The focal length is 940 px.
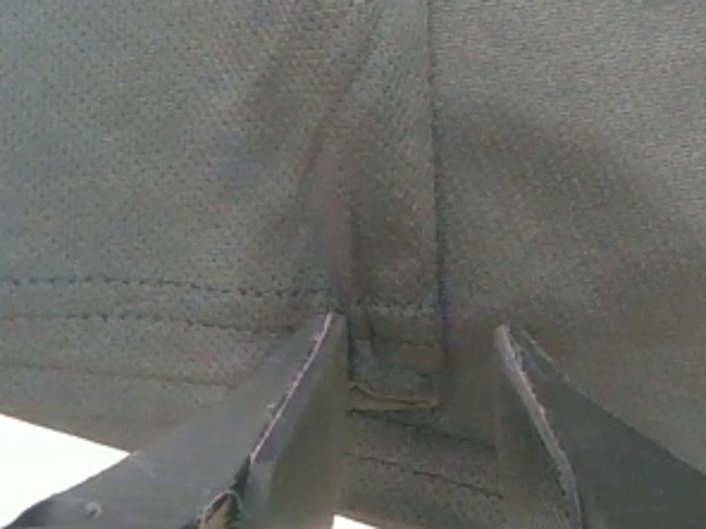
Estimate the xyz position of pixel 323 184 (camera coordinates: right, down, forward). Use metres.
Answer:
(-0.004, -0.012, 0.145)

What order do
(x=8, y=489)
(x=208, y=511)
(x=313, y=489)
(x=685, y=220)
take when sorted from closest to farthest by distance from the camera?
(x=208, y=511) < (x=313, y=489) < (x=685, y=220) < (x=8, y=489)

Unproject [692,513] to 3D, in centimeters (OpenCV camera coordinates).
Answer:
(2.7, 1.9, 7.2)

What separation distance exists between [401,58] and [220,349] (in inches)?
2.13

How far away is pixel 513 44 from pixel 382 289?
43 mm

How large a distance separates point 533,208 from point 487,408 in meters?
0.035

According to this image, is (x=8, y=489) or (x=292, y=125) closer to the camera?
(x=292, y=125)

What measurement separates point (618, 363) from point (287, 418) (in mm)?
71

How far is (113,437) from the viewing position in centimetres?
16.2

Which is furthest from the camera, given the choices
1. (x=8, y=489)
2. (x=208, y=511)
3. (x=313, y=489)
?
(x=8, y=489)

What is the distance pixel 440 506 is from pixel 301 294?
0.044m

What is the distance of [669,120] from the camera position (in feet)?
0.454

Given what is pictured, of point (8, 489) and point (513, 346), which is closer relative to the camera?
point (513, 346)

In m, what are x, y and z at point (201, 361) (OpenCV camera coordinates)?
(-0.024, 0.015, 0.153)

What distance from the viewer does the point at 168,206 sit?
0.486 ft

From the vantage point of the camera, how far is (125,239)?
0.150 m

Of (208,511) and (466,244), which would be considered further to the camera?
(466,244)

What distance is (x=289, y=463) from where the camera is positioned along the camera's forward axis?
9.3cm

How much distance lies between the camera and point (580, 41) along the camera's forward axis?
0.449ft

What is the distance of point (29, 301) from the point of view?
0.152 meters

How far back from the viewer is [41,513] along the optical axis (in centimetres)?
7.5

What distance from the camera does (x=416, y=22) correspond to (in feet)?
0.457

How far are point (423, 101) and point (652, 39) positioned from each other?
3.6 centimetres
